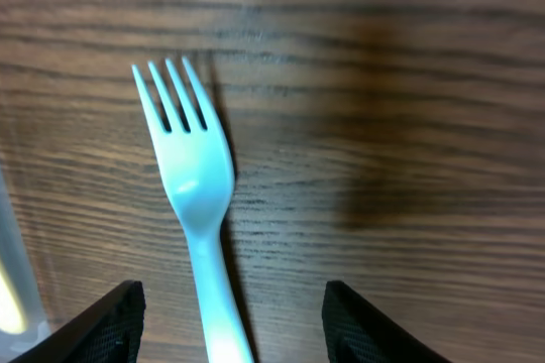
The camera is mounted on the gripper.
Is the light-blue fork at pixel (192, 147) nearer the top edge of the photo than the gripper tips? yes
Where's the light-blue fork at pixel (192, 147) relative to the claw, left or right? left
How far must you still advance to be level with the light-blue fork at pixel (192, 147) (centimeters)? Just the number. 2.5
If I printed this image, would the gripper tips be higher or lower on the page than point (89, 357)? higher
